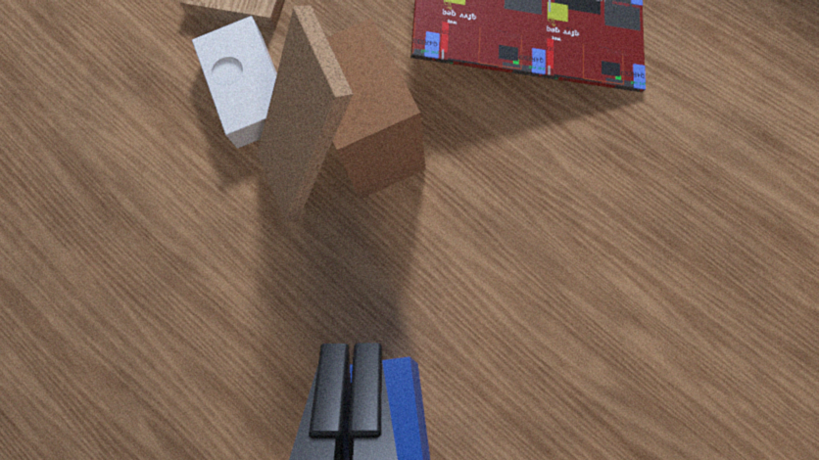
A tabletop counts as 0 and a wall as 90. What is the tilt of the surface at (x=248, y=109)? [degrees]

0°.

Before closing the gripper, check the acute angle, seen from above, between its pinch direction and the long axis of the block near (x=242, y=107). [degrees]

68°.

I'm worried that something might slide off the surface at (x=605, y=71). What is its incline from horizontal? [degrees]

13°.

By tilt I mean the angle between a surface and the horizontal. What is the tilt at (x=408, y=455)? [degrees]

0°.

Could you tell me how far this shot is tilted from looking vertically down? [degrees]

16°.

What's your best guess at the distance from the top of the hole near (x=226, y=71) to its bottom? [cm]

0.3 cm.

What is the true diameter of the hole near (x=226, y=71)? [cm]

2.8 cm.

